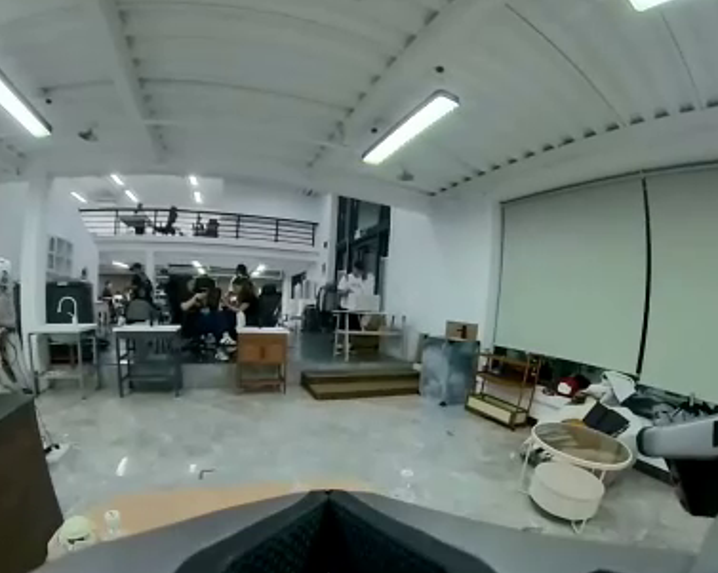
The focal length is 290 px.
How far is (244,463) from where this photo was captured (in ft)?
5.10

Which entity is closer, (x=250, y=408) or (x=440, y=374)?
(x=250, y=408)

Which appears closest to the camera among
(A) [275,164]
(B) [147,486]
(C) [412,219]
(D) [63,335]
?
(B) [147,486]

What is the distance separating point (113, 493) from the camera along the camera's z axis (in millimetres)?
953

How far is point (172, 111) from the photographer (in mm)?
2292

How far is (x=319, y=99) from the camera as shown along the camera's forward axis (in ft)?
7.98

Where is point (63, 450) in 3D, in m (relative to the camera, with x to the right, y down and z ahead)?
(-2.069, 1.038, 1.162)

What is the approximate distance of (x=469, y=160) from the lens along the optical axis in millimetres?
3374

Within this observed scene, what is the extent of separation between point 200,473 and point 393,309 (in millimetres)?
4286

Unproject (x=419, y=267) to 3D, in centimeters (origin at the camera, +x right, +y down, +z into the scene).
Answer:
(98.3, -32.1, 473.0)

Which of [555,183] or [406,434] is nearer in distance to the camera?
[406,434]

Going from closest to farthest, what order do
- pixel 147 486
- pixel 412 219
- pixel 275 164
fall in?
pixel 147 486, pixel 275 164, pixel 412 219

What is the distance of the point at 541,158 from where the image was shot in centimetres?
291.5

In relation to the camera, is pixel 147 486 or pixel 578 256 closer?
pixel 147 486

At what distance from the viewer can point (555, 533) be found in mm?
1036

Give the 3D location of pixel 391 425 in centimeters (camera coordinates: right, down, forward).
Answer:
(33.3, 129.4, 249.4)

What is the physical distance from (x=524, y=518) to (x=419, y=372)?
108.29 inches

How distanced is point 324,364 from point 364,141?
287.9cm

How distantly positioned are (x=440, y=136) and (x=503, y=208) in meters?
1.33

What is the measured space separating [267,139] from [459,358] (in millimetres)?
3313

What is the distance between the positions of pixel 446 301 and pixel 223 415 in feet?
10.80

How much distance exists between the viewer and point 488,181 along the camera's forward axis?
3.57 m

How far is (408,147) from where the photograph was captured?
3.22 meters
